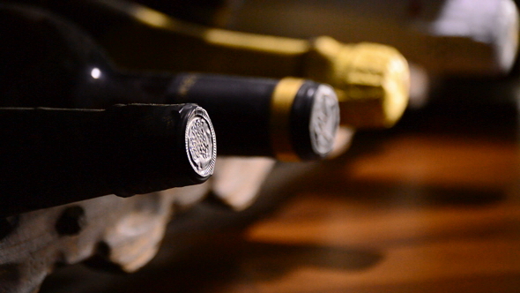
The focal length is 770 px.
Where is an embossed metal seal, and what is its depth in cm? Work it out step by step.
Position in the image: (323, 120)
Opposite edges: (322, 154), (326, 86)
Size in pixels = √((326 − 322)² + (154 − 86)²) = 68 px
Actual size ≈ 2.6 cm
Depth = focal length × actual size ÷ size in pixels = 770 × 2.6 ÷ 68 = 29.4 cm
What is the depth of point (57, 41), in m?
0.299
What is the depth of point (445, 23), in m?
0.396
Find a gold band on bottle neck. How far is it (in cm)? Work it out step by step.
Position in the image: (283, 118)
Opposite edges: (281, 160), (286, 78)
Size in pixels = √((286 − 281)² + (160 − 78)²) = 82 px
Actual size ≈ 3.1 cm
Depth = focal length × actual size ÷ size in pixels = 770 × 3.1 ÷ 82 = 29.1 cm
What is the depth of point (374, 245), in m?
0.389
